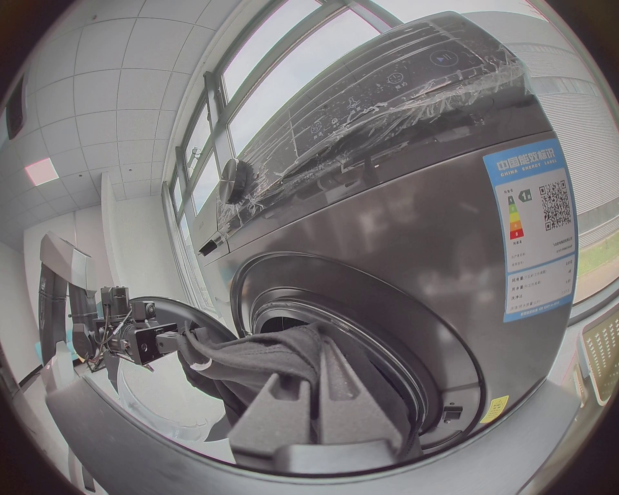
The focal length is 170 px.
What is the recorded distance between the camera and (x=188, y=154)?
2017mm

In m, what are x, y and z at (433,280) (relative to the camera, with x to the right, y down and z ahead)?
(0.084, 0.023, 0.097)

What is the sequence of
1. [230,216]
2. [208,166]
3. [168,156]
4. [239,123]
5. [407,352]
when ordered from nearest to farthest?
[407,352]
[230,216]
[239,123]
[208,166]
[168,156]

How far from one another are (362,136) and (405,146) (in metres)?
0.03

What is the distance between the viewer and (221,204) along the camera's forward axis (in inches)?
9.36

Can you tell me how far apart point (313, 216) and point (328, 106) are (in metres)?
0.09

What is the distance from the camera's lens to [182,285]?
296.5 cm

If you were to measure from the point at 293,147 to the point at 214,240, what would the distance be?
9.08 inches

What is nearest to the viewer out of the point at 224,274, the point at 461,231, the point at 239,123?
the point at 461,231

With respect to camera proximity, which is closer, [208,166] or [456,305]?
[456,305]

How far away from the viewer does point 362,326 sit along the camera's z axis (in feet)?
0.50

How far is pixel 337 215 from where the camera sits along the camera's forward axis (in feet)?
0.42

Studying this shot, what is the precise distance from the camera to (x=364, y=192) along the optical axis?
111 mm

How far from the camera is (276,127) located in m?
0.15

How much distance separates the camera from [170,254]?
3021mm

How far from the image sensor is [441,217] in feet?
0.28

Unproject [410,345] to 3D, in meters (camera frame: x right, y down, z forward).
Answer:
(0.091, 0.089, 0.123)

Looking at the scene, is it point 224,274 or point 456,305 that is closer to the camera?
point 456,305

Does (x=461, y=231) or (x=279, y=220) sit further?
(x=279, y=220)

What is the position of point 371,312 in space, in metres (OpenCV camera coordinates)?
(0.055, 0.059, 0.140)

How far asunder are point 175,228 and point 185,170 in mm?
1370

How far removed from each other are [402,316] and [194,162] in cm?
262.6

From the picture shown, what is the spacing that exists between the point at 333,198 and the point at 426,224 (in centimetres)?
6.8
